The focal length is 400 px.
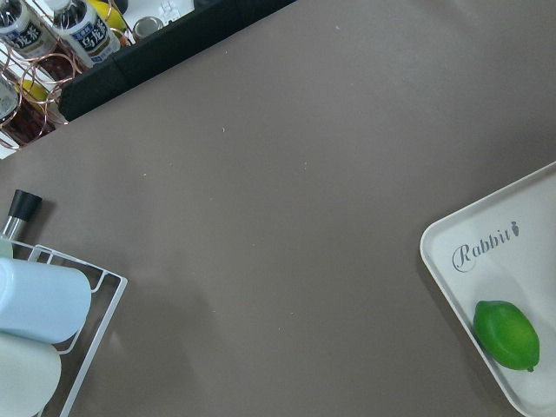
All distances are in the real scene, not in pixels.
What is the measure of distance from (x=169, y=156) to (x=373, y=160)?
0.265m

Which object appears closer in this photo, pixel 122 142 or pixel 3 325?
pixel 3 325

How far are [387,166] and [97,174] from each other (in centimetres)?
38.1

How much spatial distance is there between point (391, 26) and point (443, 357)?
43.1 cm

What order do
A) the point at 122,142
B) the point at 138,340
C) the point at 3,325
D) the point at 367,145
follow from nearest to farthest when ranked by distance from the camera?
the point at 3,325 → the point at 138,340 → the point at 367,145 → the point at 122,142

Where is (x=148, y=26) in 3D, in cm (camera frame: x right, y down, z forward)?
(-22.3, -31.7, 69.4)

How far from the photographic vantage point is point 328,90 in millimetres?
540

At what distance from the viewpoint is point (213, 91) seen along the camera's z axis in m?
0.562

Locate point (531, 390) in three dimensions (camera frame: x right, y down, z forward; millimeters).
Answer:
(252, 179, 401)

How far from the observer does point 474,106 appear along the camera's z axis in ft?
1.662

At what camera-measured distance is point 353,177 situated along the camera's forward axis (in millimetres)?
497

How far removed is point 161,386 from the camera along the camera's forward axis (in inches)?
17.65

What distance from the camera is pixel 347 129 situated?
20.44 inches

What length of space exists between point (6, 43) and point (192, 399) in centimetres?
52.8

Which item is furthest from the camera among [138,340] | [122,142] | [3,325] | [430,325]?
[122,142]

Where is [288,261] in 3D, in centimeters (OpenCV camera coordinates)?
(1.2, 5.9, 47.5)

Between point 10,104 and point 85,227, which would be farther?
point 10,104

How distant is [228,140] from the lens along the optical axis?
1.757 feet

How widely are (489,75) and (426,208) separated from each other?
0.203 m

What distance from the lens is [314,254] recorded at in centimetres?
47.3

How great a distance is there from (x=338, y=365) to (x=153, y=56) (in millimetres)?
471

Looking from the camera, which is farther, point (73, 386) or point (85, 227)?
point (85, 227)

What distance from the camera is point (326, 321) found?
0.448 meters
